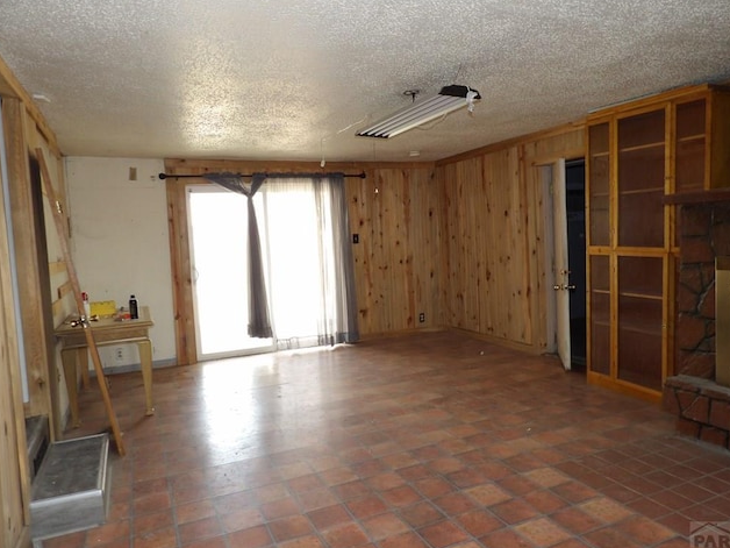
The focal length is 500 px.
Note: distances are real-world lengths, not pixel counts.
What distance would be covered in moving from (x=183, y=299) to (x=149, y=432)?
2264 mm

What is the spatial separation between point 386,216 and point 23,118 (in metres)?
4.54

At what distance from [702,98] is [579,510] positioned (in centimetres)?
290

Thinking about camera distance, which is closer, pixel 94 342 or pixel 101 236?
pixel 94 342

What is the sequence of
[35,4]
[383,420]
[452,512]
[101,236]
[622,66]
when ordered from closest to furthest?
[35,4] < [452,512] < [622,66] < [383,420] < [101,236]

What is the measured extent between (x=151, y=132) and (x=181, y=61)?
187 centimetres

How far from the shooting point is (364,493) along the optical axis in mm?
2805

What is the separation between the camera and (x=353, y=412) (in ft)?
13.4

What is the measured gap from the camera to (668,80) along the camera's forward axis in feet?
11.3

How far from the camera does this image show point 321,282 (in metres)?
6.37

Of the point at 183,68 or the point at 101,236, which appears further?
the point at 101,236

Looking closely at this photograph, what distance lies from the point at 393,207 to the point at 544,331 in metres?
2.60

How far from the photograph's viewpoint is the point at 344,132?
468 centimetres

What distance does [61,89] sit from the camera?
3080 millimetres

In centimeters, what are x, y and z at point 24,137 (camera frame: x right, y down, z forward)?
(-204, -82, 301)

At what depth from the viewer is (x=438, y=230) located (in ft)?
23.6

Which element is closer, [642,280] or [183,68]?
[183,68]

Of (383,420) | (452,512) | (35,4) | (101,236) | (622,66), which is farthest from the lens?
(101,236)

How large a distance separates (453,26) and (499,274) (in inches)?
162

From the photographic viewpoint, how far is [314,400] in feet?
14.5

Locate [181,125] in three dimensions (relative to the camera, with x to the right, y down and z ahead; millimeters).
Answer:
(-1502, -1221, 4117)

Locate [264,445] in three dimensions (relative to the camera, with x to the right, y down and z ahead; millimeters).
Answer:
(-704, 1197, 3524)

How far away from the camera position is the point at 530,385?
14.9ft
